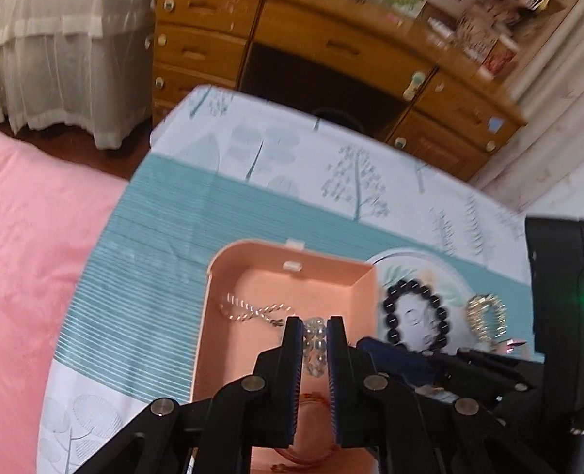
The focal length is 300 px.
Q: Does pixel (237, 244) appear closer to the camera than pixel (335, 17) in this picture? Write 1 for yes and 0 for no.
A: 1
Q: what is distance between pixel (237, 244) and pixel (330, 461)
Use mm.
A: 210 millimeters
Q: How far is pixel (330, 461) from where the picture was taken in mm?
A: 208 millimeters
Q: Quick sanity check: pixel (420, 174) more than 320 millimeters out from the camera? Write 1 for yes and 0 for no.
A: 1
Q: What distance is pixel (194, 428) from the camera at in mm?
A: 63 millimeters
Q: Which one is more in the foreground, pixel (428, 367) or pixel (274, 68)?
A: pixel (428, 367)
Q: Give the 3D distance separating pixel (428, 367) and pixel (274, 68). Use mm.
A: 947 millimeters
